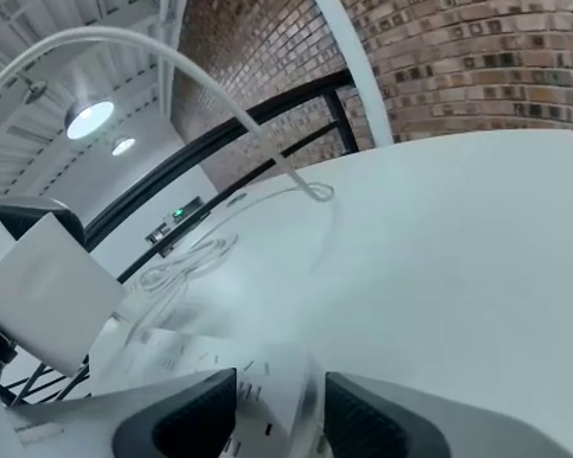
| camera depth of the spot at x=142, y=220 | 428.3 cm |
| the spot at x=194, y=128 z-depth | 353.1 cm |
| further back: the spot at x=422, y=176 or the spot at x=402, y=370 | the spot at x=422, y=176 |
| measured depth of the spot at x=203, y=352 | 11.8 cm |
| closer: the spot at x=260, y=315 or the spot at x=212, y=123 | the spot at x=260, y=315 |
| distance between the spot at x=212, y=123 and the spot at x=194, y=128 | 103.6 cm |
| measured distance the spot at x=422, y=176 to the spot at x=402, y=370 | 22.3 cm |
